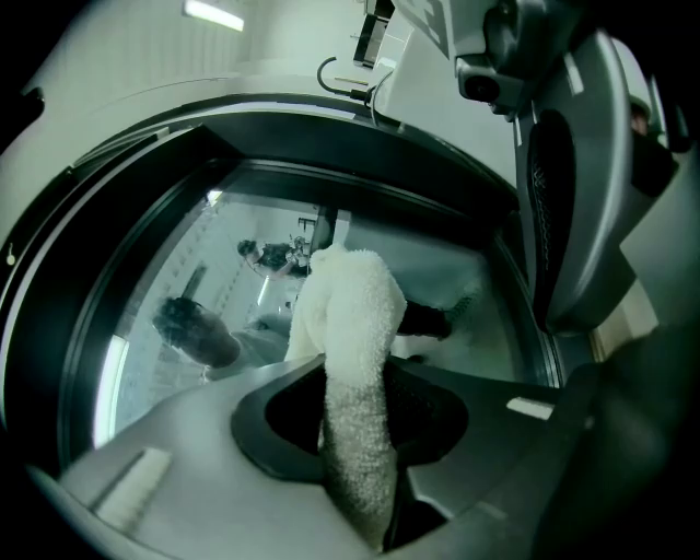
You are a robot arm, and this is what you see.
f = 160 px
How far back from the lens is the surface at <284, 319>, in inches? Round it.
Approx. 24 in.
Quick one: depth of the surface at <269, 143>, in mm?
Approx. 249 mm.
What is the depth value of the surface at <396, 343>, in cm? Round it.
Approx. 110 cm.
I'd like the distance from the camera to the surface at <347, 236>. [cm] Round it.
Approx. 46 cm.
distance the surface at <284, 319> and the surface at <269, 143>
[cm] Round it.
Approx. 56 cm.
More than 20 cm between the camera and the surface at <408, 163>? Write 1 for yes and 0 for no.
1
